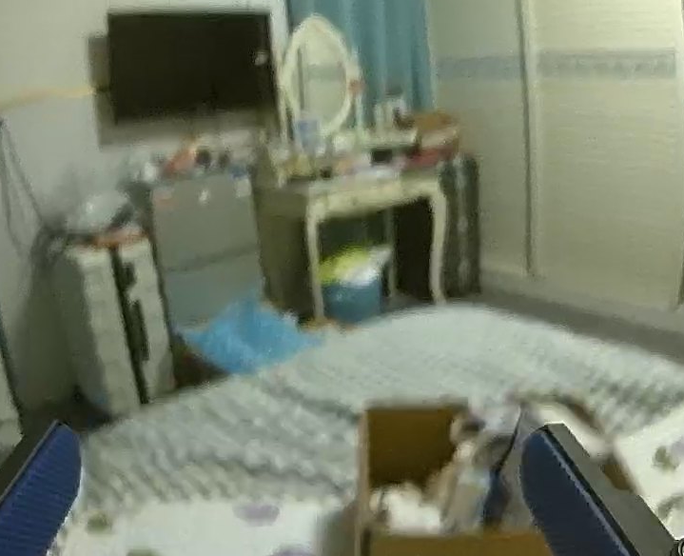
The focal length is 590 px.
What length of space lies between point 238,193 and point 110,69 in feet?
2.11

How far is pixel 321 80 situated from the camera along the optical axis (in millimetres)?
2446

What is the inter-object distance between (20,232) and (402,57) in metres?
1.91

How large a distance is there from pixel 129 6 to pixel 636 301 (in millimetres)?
2356

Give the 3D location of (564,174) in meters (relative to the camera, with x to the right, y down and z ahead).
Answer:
(0.984, -0.446, 2.429)

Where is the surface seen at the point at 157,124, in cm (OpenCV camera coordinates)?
(-68.4, -57.5, 206.8)

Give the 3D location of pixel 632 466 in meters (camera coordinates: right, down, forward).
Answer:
(0.308, 0.197, 0.543)

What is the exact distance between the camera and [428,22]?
9.110 ft

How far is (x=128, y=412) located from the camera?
1.80 metres

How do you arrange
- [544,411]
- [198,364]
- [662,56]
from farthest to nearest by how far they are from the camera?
1. [662,56]
2. [198,364]
3. [544,411]

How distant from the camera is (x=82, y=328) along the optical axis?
173.1 cm

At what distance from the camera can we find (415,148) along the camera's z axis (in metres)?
2.47

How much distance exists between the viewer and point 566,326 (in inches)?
91.55

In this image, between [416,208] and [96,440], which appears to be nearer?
[96,440]

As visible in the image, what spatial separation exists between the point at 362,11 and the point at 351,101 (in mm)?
446

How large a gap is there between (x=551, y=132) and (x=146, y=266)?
177.5cm

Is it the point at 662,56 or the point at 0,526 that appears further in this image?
the point at 662,56

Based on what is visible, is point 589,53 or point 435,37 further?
point 435,37

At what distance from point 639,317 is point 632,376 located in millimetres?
1845

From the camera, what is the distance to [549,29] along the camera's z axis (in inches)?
89.46

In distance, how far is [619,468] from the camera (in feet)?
1.35

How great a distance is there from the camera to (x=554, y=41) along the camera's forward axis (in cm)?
227.2

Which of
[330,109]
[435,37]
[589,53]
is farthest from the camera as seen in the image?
[435,37]
